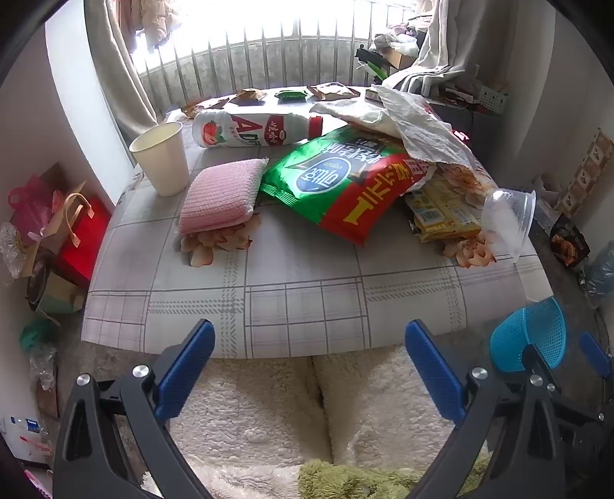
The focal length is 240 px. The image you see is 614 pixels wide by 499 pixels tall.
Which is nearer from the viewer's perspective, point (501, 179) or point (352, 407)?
point (352, 407)

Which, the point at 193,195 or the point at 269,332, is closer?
the point at 269,332

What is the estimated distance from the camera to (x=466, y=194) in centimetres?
26.5

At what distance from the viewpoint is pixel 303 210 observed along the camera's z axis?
0.681ft

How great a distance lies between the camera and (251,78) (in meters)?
1.58

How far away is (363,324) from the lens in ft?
0.59

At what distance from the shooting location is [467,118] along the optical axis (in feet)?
2.44

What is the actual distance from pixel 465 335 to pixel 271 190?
0.792 feet

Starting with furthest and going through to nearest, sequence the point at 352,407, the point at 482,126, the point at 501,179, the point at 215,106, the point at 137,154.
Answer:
the point at 501,179 > the point at 482,126 > the point at 215,106 > the point at 137,154 > the point at 352,407

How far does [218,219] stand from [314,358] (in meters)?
0.16

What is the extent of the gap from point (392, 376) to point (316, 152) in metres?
0.24

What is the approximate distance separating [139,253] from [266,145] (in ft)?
0.75

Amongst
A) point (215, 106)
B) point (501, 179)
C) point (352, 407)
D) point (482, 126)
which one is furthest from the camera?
point (501, 179)

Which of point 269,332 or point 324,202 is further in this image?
point 324,202

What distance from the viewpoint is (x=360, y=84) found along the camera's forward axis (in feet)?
5.61

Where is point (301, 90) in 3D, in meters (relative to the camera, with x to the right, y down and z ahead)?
(-0.012, -0.386, 0.443)

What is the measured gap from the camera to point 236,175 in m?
0.24

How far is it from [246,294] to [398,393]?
0.500ft

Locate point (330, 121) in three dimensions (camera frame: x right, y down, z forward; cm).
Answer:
(4.4, -25.0, 37.6)

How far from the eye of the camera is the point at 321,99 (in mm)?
443

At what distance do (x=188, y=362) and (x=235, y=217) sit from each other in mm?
159

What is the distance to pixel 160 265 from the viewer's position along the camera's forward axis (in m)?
0.21

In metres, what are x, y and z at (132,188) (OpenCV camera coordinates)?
(-0.281, -0.113, 0.293)
